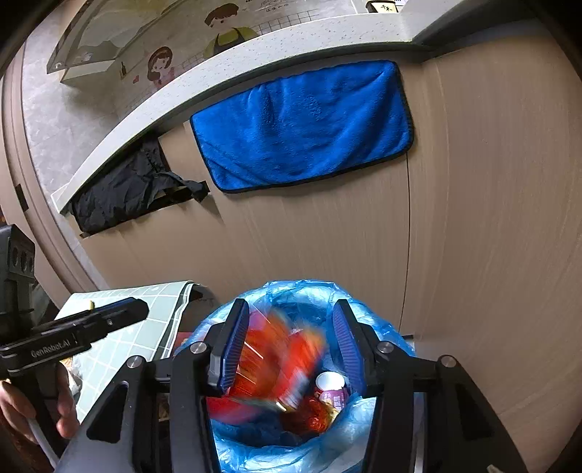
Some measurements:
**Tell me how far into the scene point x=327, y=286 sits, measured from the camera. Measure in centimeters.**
25.7

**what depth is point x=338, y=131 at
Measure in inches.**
11.6

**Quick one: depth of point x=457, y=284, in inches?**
10.2

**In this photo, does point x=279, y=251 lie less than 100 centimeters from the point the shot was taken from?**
Yes.

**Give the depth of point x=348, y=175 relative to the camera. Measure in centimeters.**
34.0

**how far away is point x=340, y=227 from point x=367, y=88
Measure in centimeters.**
24.6

